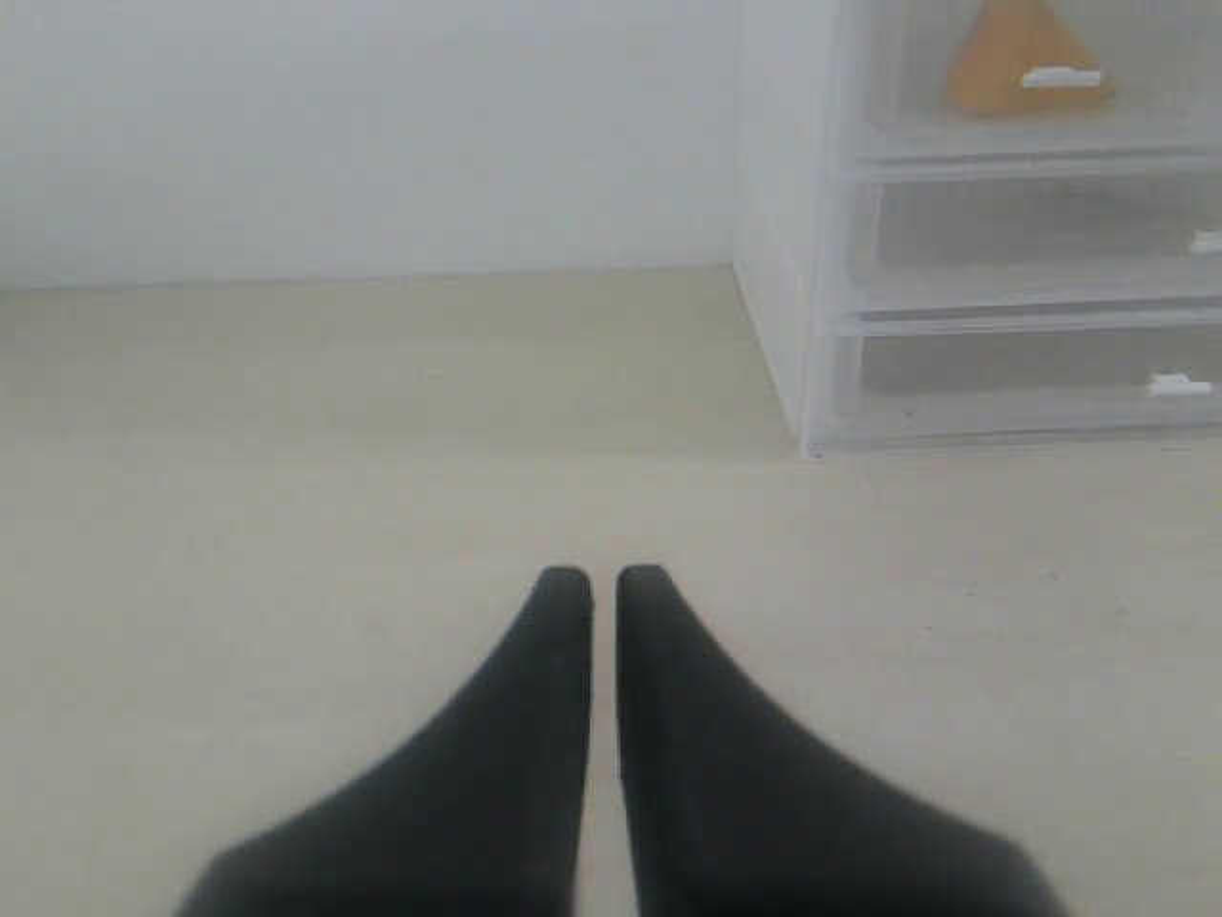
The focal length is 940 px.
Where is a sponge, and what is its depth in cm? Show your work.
Position in the image: (1011, 52)
Opposite edges: (955, 59), (1089, 59)
Size in pixels = 1089 − 955 = 134 px
Physical size ≈ 5.4 cm
Distance from the camera = focal length × physical size / size in pixels = 940 × 5.4 / 134 = 37.9 cm
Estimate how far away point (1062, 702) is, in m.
0.340
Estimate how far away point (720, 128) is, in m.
0.626
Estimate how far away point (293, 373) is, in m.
0.568
